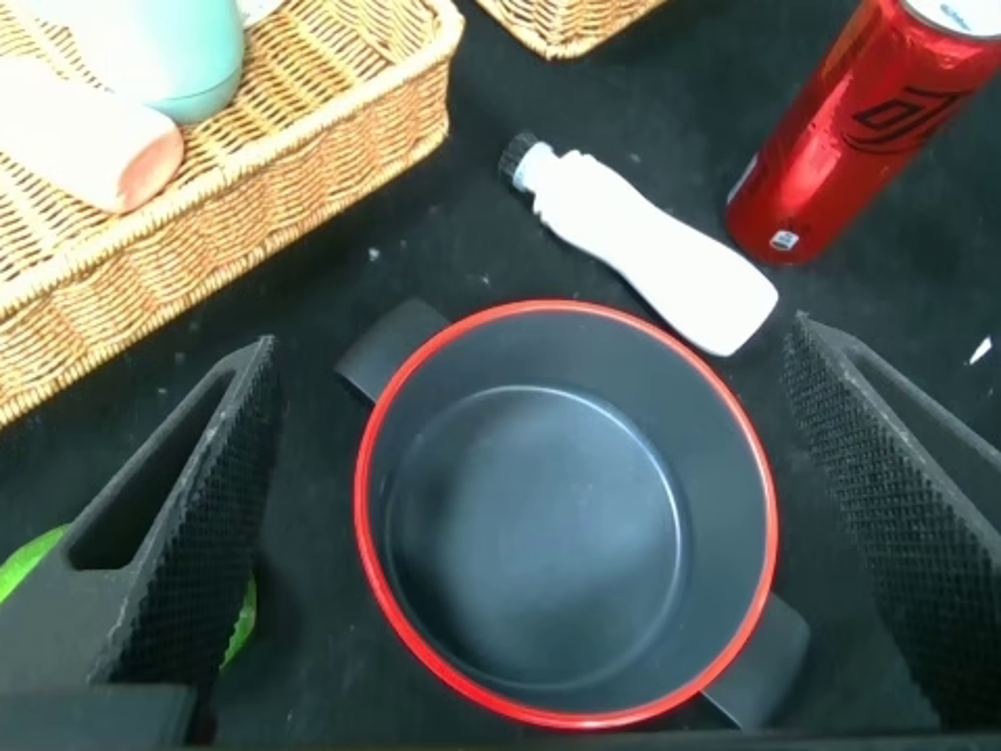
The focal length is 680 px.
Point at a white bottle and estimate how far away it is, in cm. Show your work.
Position in the image: (707, 291)
Endpoints: (518, 139), (755, 330)
Size in the image = √((755 − 518)² + (330 − 139)²) = 304 px
Physical size ≈ 14.8 cm
Distance = focal length × physical size / size in the image = 680 × 14.8 / 304 = 33.1 cm
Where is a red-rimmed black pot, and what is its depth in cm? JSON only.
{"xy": [564, 489], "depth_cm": 29.8}
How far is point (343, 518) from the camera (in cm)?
28.2
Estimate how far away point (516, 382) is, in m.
0.310
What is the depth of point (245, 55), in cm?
34.6
